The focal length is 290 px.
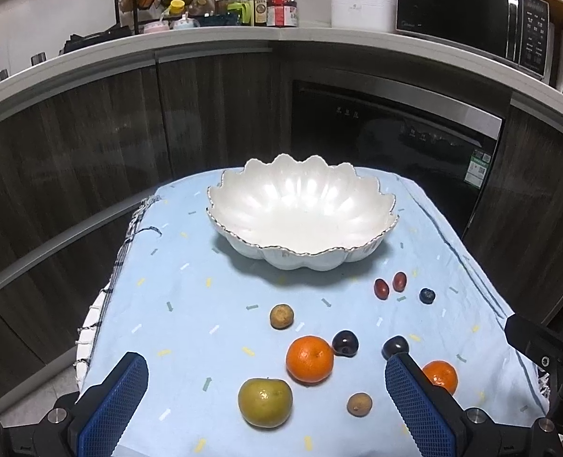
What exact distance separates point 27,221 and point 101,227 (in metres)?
0.19

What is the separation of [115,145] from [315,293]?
0.53 meters

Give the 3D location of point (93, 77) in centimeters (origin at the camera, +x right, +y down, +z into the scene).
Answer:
(-36.9, -33.0, 44.6)

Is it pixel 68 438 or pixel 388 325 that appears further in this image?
pixel 388 325

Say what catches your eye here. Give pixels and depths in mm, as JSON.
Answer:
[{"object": "empty white scalloped bowl", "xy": [302, 216], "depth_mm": 488}, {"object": "green fruit", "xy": [264, 402], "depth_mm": 202}]

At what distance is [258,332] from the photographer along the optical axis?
0.31m

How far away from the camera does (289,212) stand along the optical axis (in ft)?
1.63

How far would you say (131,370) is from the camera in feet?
0.27

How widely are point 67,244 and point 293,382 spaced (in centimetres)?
60.2

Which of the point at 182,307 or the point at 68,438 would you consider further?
the point at 182,307

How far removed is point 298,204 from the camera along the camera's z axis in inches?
20.34

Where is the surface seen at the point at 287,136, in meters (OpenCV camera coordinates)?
(0.020, -0.300, 0.909)

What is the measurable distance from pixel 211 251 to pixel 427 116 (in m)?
0.55

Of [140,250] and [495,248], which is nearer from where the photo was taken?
[140,250]

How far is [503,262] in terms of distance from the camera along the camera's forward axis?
54.3cm

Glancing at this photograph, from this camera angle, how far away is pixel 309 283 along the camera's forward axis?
1.216 feet

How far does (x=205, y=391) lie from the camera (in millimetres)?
244

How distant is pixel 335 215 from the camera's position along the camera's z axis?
0.49 m
